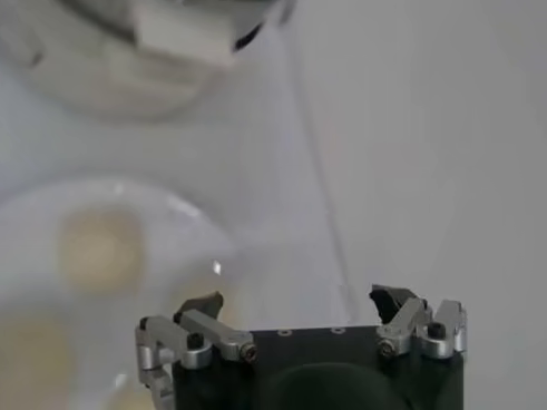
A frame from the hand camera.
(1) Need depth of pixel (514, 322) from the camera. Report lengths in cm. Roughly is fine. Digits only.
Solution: 39
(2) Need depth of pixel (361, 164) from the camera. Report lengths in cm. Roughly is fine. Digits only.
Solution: 56
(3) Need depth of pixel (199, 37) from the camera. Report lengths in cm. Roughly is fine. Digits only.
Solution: 31
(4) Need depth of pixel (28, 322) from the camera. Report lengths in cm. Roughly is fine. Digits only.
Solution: 33
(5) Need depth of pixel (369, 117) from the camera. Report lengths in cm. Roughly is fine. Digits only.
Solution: 55
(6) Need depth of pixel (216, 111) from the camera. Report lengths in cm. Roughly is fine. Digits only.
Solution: 56
